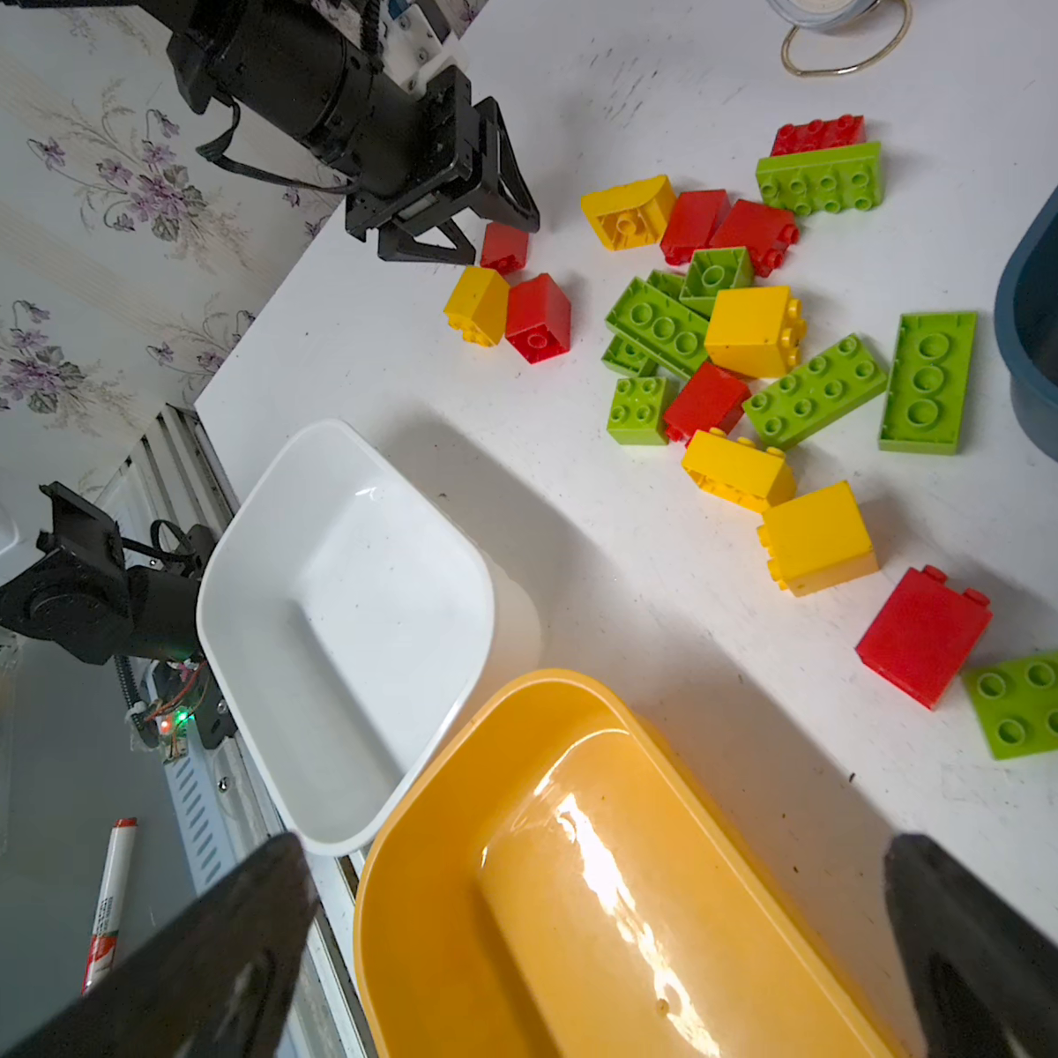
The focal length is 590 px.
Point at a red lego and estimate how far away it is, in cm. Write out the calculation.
Location: (930, 622)
Endpoints: (891, 682), (953, 590)
Size in the image = √((953 − 891)² + (682 − 590)²) = 111 px
Physical size ≈ 4.0 cm
Distance = focal length × physical size ÷ size in the image = 590 × 4.0 ÷ 111 = 21.3 cm
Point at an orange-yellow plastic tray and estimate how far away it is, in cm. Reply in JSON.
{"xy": [572, 920], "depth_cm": 28.0}
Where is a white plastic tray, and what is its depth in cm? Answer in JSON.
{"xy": [366, 626], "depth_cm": 40.7}
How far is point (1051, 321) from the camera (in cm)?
25.3
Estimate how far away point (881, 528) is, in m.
0.27
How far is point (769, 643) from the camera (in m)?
0.28
